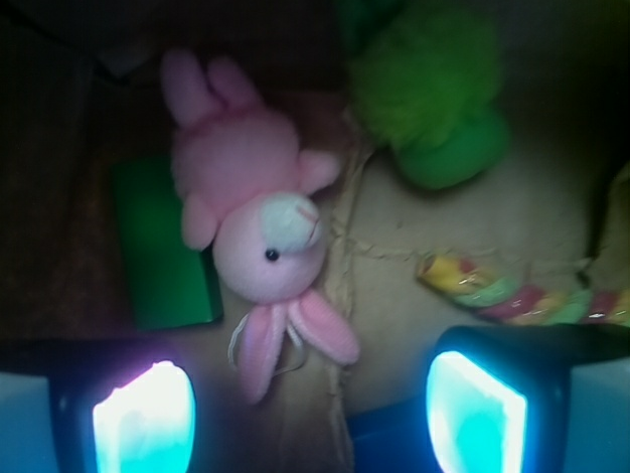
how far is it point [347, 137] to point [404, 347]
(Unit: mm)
106 mm

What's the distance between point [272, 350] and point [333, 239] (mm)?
60 mm

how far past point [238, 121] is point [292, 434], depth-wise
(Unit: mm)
22 mm

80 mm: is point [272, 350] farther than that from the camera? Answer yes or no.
Yes

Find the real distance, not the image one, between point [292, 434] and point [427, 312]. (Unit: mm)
88 mm

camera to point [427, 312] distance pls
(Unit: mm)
164 mm

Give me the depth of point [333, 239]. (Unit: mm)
164 mm

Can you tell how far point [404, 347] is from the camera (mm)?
163 mm

